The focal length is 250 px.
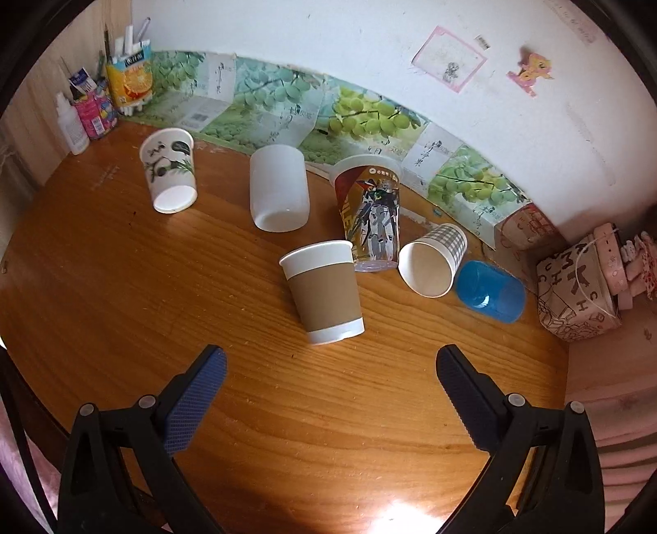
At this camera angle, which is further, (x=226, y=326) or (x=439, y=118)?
(x=439, y=118)

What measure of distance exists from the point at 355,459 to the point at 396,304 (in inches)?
7.30

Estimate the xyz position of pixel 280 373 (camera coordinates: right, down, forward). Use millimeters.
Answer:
(-48, 97, 231)

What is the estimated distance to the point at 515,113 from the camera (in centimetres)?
21.4

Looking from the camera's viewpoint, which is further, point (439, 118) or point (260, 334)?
point (439, 118)

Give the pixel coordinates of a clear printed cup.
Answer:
(371, 214)

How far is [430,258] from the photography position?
0.276m

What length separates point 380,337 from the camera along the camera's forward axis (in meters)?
0.272

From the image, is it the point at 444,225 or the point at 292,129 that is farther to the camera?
the point at 292,129

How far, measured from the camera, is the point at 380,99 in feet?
0.932

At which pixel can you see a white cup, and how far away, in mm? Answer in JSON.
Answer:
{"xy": [279, 188], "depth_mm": 243}

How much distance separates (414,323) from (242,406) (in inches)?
8.40

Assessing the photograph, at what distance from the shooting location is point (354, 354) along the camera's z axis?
258mm

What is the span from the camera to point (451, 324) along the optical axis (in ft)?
0.997

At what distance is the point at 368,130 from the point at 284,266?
0.859 feet

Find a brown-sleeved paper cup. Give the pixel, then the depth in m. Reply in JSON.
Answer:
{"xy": [324, 292], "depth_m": 0.212}

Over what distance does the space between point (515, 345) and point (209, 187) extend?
0.518 meters

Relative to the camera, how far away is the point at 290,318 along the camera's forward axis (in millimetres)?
254

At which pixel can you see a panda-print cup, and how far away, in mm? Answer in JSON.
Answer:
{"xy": [168, 171], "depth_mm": 212}

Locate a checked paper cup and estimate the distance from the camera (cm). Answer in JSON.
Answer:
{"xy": [433, 259], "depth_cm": 27.2}

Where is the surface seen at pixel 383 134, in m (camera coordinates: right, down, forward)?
(0.082, -0.213, 0.335)

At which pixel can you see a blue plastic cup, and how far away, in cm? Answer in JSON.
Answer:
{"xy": [491, 292], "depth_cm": 28.2}

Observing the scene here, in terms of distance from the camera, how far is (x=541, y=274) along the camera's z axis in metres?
0.392
